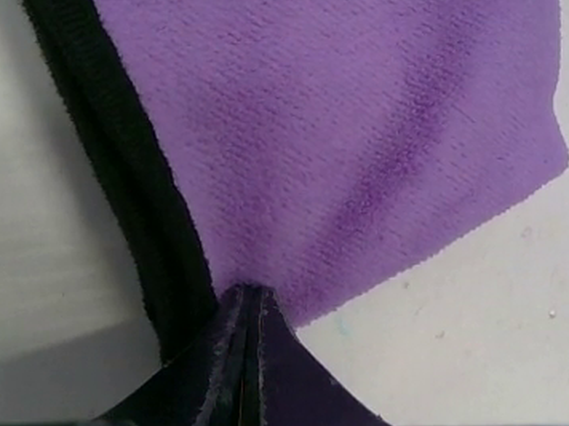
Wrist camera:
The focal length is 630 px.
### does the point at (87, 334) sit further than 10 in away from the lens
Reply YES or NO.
NO

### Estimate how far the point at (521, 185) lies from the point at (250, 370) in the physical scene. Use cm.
12.1 cm

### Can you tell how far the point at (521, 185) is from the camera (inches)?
7.3 in

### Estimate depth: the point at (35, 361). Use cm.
13.0 cm

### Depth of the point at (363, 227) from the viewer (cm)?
15.8 cm

